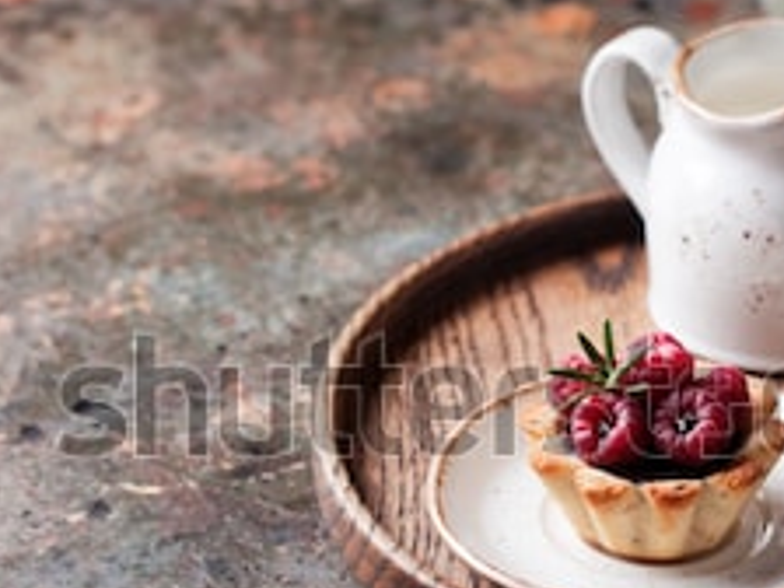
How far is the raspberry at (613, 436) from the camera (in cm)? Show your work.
Opposite edges: (566, 431), (648, 431)
Real size ≈ 2.4 cm
Size in pixels = 648 - 566 = 82 px
Focal length ≈ 3690 px
Distance from the camera = focal length * real size / size in pixels = 3690 * 2.4 / 82 = 108.0 cm
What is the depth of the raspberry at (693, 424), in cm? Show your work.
Opposite edges: (652, 424), (746, 424)
Real size ≈ 2.8 cm
Size in pixels = 746 - 652 = 94 px
Distance from the camera = focal length * real size / size in pixels = 3690 * 2.8 / 94 = 109.9 cm
